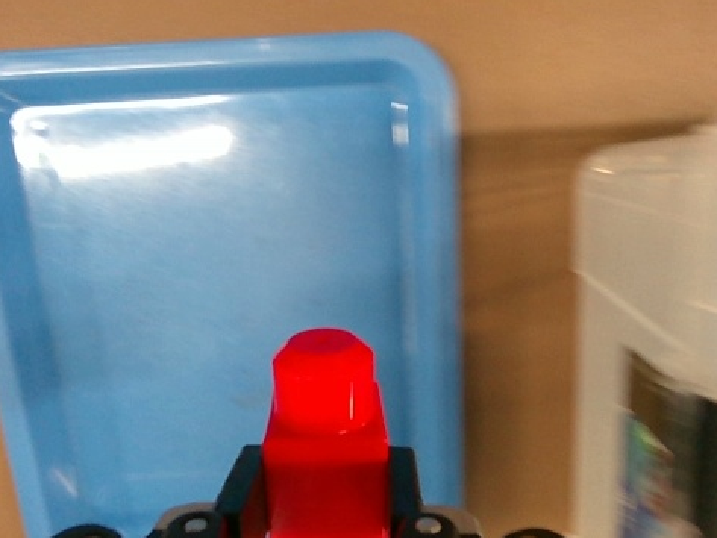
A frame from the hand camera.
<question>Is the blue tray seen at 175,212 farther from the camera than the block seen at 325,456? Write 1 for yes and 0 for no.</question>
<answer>1</answer>
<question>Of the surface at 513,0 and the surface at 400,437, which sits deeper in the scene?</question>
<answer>The surface at 400,437.</answer>
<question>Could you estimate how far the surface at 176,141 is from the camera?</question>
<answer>0.327 m.</answer>
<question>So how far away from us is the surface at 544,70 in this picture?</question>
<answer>0.333 m.</answer>
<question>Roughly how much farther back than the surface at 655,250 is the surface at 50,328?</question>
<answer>0.104 m.</answer>
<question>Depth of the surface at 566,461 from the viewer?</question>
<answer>0.391 m.</answer>
